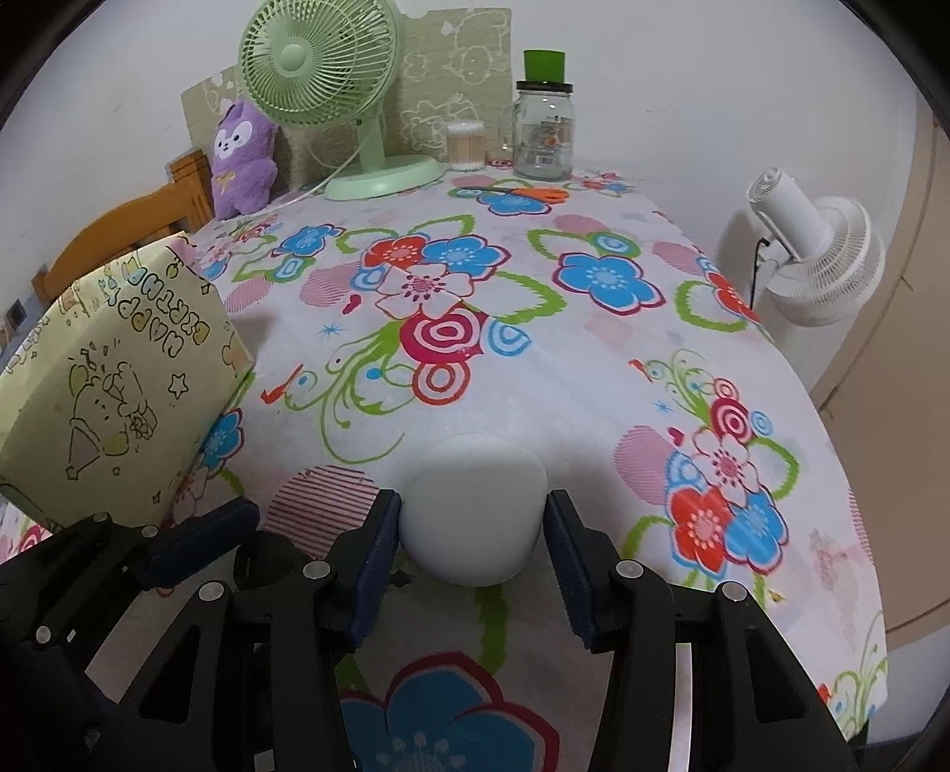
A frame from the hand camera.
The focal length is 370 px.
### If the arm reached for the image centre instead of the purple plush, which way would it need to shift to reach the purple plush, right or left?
left

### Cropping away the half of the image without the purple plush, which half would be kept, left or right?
left

